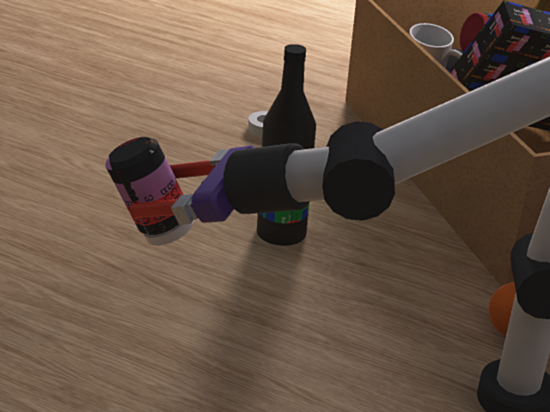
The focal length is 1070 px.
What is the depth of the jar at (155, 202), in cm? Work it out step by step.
Actual size ≈ 12.3 cm
Opposite edges: (125, 142), (174, 240)
Size in the image = sqrt((174 - 125)^2 + (240 - 142)^2) = 110 px
Depth = focal length * actual size / size in the image = 1070 * 12.3 / 110 = 119.6 cm
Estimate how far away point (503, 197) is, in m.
1.494
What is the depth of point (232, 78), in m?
2.048
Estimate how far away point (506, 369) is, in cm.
128.2
